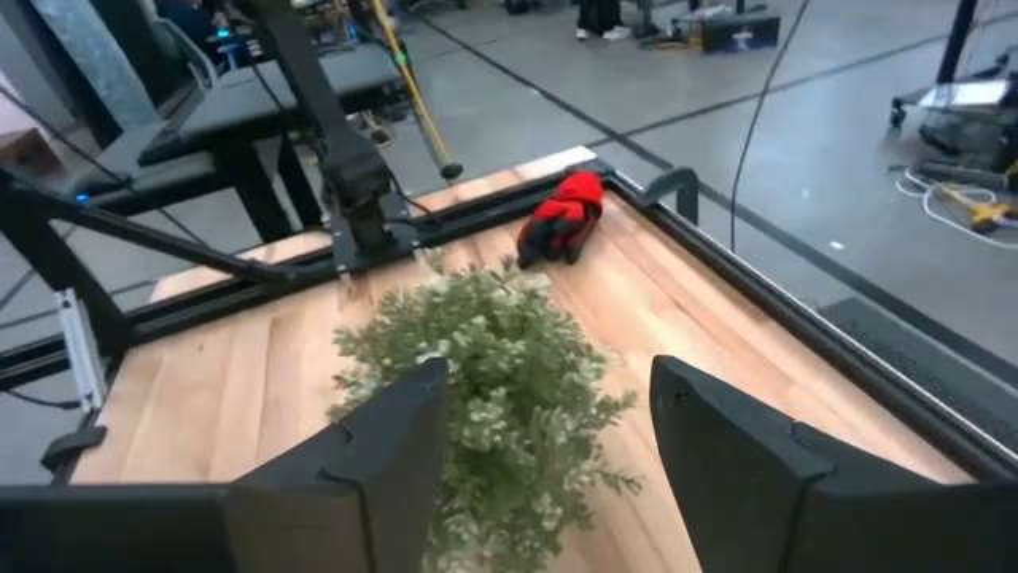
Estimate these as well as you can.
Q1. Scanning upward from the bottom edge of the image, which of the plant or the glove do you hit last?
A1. The glove

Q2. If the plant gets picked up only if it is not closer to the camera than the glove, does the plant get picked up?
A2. No

